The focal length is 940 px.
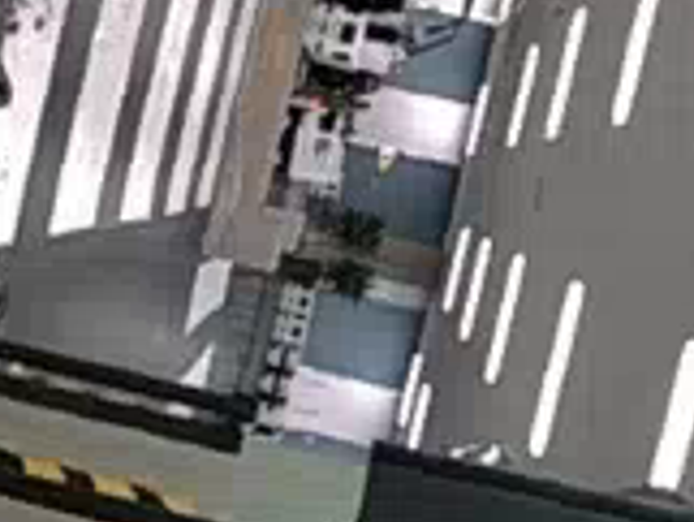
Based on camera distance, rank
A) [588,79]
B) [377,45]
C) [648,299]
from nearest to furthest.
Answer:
1. [648,299]
2. [588,79]
3. [377,45]

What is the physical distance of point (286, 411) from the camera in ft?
41.56

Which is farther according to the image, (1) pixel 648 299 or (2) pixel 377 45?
(2) pixel 377 45

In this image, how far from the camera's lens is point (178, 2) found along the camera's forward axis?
412.3cm

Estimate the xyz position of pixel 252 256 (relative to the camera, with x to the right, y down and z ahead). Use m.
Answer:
(-0.722, -0.040, 7.013)

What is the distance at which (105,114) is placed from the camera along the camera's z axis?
3439mm

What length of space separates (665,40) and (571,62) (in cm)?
244.6

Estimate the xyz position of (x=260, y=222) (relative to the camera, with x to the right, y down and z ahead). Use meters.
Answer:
(-0.660, -0.300, 7.029)

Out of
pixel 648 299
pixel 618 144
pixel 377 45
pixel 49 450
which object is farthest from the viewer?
pixel 377 45

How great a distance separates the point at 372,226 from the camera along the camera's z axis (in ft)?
40.81

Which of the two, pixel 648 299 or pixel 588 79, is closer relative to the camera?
pixel 648 299

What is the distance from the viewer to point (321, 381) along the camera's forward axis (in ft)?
41.35

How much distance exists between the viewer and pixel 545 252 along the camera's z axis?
7.54 meters

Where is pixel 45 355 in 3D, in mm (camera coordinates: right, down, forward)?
(-873, 272, 2676)

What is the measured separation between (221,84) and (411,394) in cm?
760.3

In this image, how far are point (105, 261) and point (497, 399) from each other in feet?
15.40

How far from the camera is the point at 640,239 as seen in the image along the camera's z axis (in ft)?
17.47

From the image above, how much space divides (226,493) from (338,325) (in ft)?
32.89

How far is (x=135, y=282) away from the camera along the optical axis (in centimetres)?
466.9

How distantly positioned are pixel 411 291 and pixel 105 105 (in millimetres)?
9300

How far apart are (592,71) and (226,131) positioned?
116.26 inches

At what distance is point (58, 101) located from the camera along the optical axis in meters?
2.92

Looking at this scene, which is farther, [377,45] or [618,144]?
[377,45]
